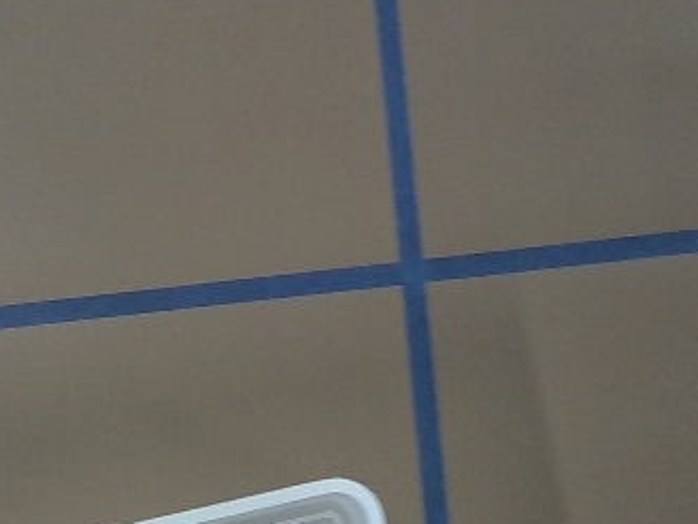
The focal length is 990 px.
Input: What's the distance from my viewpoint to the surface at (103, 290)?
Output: 41.8 centimetres
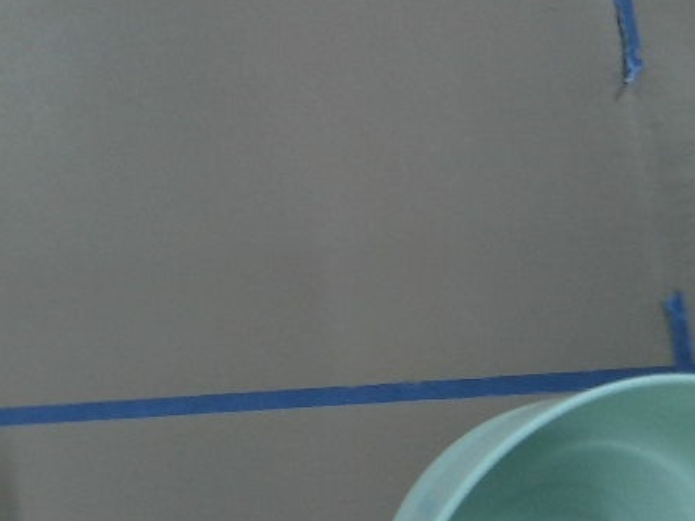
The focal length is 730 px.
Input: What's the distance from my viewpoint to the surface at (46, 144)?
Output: 43.5 centimetres
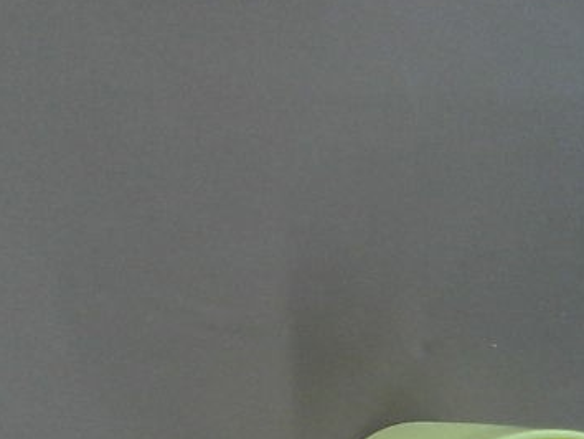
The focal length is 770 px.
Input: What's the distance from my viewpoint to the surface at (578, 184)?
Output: 24.5 centimetres
